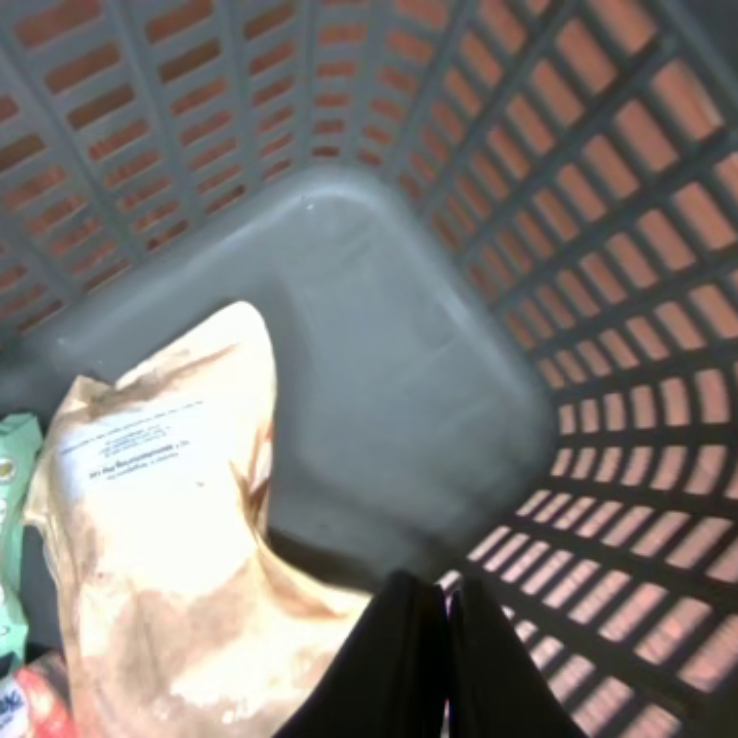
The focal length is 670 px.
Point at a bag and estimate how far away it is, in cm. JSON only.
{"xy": [208, 632], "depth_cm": 31.9}
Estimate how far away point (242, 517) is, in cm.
32.1
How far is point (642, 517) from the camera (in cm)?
27.7
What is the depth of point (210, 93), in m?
0.267
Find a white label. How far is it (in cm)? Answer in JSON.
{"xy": [130, 452], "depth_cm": 31.5}
